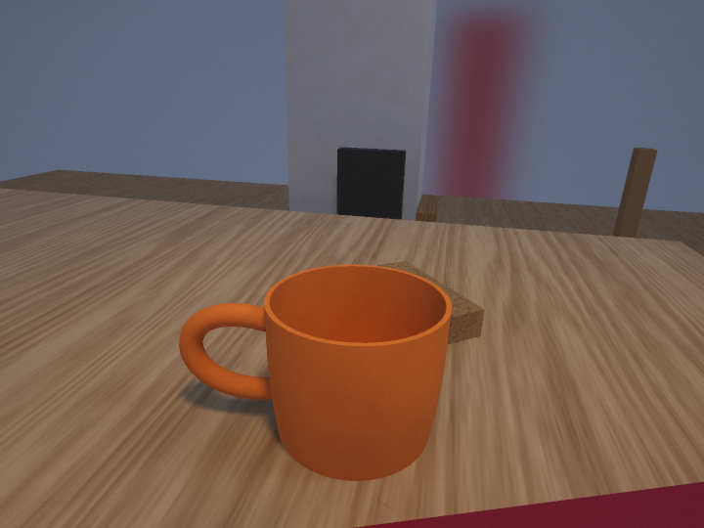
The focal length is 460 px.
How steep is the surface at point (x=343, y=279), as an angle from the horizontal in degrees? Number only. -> 90
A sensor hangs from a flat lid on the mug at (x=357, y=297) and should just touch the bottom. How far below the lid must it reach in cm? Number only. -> 5.9
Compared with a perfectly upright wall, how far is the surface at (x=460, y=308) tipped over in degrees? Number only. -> 88
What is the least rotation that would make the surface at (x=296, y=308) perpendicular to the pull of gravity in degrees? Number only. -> 89
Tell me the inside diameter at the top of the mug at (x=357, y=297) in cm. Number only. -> 7.1
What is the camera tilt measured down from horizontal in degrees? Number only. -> 21
